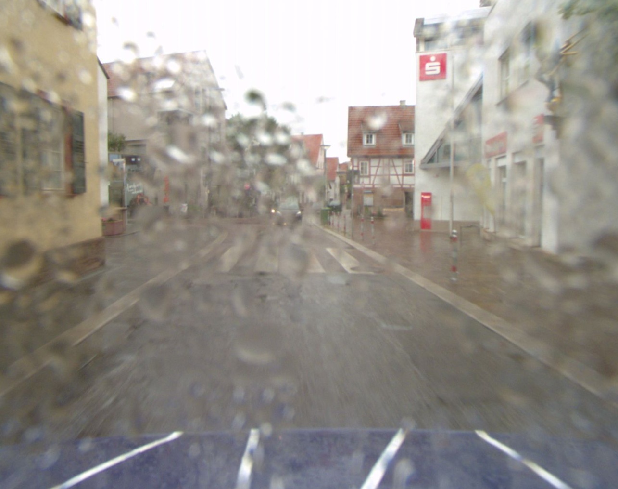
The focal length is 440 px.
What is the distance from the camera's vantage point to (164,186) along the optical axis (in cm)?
3837

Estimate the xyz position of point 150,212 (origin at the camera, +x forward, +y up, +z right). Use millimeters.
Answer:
(37911, 2926, -14551)

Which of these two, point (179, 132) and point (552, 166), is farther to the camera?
point (179, 132)

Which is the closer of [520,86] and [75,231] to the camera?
[75,231]

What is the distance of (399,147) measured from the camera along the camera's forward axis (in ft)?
131

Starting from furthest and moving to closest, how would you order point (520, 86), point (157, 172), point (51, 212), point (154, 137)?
point (154, 137) > point (157, 172) > point (520, 86) > point (51, 212)

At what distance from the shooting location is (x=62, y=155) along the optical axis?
23.7 ft

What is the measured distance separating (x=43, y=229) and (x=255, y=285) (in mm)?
3696

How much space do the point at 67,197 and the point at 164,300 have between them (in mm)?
2638

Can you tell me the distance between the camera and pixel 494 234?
16.5 meters

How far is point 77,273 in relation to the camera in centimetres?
771

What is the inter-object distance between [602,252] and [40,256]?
37.2 ft

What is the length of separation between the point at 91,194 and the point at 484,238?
1459cm

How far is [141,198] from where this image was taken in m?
36.9

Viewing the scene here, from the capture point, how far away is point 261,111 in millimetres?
40282

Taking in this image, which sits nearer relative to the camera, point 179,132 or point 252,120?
point 179,132

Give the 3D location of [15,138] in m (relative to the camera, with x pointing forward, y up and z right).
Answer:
(5.77, 1.53, -4.30)

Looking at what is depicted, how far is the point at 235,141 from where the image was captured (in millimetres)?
38879

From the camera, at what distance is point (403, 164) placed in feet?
131

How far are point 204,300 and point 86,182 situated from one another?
137 inches

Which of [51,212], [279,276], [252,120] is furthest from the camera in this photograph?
[252,120]

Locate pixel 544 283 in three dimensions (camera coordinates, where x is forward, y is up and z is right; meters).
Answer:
(12.33, -0.95, 5.93)

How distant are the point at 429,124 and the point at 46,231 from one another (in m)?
18.9
